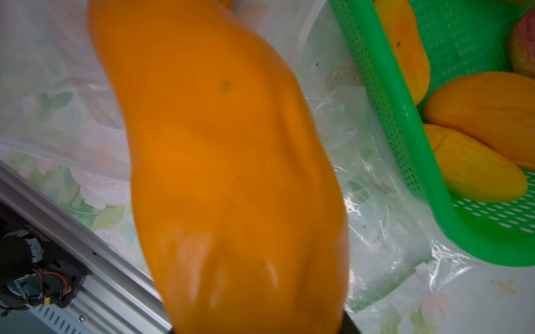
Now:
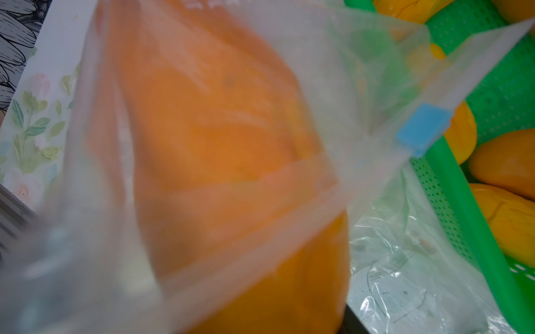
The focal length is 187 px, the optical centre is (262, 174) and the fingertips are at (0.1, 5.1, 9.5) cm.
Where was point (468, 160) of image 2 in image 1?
[423, 103]
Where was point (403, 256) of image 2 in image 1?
[365, 192]
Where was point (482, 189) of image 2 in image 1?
[432, 126]
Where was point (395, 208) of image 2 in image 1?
[361, 152]
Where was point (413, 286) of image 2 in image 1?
[372, 218]
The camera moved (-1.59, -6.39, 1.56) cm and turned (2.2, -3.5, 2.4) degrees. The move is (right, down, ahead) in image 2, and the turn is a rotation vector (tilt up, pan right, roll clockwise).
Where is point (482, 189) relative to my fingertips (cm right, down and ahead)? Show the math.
In image 1: (432, 126)
Lens distortion: small, but non-square pixels can throw off triangulation
Depth ≈ 18.1 cm
Right of the camera ≈ 21.3 cm
Down from the camera ≈ 1.3 cm
Offset = (right, down, depth) - fingertips = (21.3, 1.3, 18.1) - (0.1, 5.1, 9.5) = (21.2, -3.8, 8.6) cm
Would the fingertips close on that exact spot? no
